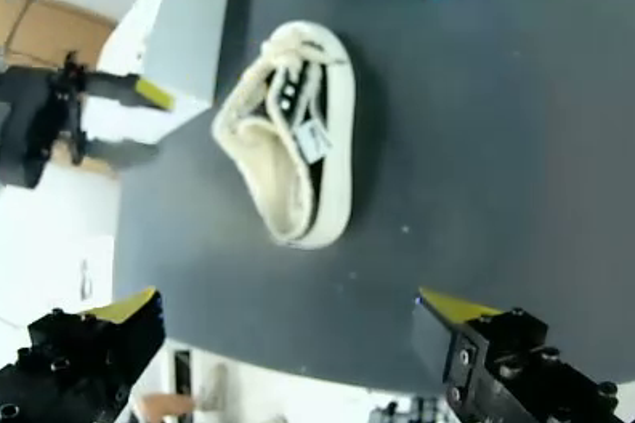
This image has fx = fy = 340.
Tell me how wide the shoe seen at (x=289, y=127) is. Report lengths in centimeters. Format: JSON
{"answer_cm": 14.0}

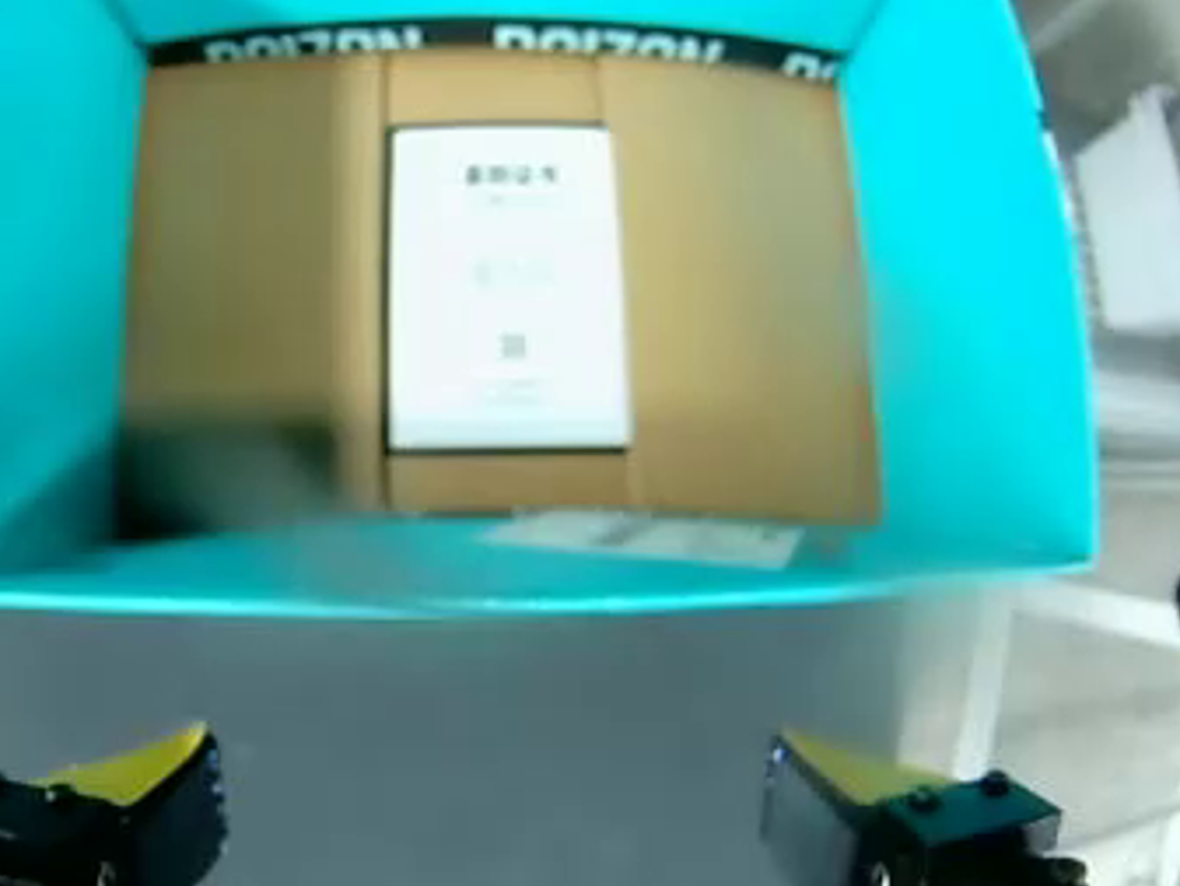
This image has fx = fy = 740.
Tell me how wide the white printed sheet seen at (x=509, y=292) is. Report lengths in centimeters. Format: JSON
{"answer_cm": 11.1}

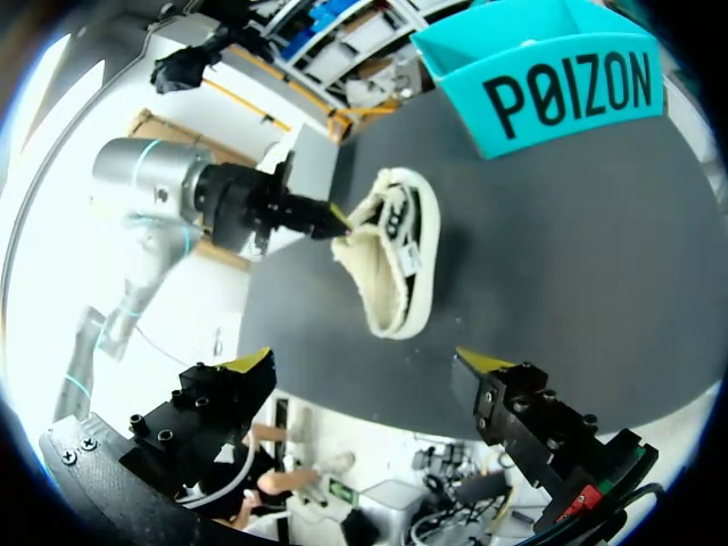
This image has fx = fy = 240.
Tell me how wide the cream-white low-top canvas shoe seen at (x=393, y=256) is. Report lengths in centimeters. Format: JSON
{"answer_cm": 14.2}

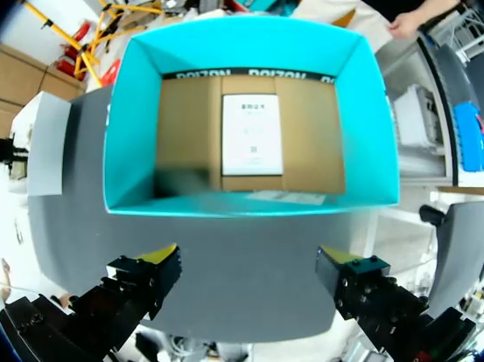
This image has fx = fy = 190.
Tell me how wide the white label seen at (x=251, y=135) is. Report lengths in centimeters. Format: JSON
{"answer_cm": 11.1}

